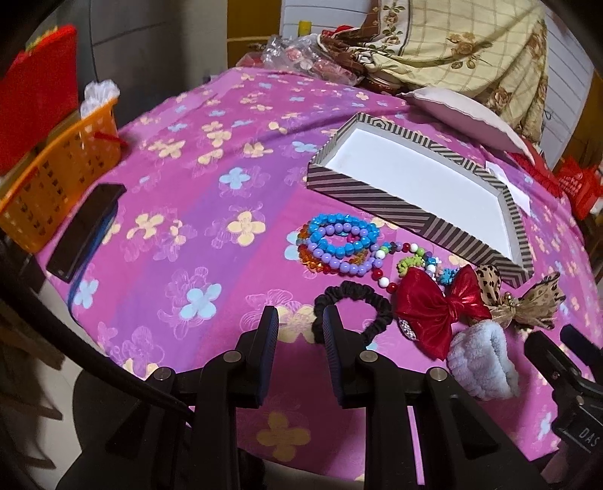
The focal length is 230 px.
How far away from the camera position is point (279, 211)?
25.1 centimetres

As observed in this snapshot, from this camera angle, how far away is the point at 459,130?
1.603 feet

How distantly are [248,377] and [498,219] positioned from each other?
17.18 inches

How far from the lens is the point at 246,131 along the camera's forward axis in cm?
33.2

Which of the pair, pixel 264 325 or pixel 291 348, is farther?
pixel 291 348

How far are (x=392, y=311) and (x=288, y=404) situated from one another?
0.392 feet

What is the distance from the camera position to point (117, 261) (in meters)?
0.195

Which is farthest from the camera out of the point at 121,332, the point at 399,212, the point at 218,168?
the point at 218,168

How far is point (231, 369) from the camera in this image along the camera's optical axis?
0.071m

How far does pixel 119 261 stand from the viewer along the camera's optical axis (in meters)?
0.196

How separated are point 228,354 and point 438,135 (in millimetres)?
637

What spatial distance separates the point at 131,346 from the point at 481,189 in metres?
0.565

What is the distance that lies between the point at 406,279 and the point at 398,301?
0.022m

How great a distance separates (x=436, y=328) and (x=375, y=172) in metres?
0.231

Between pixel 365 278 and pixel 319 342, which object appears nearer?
pixel 319 342

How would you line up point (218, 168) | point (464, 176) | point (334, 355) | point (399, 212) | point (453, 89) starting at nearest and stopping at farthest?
point (334, 355), point (399, 212), point (218, 168), point (464, 176), point (453, 89)

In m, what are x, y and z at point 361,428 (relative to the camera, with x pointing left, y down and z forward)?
(-0.045, 0.134, 0.135)

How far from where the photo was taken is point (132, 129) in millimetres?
377

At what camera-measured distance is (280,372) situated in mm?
159

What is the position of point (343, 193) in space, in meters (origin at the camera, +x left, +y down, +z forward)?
(-0.047, -0.068, 0.256)

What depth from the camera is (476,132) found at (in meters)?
0.443

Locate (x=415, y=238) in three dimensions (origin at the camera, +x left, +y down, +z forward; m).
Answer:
(-0.132, -0.017, 0.247)

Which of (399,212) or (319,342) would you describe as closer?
(319,342)
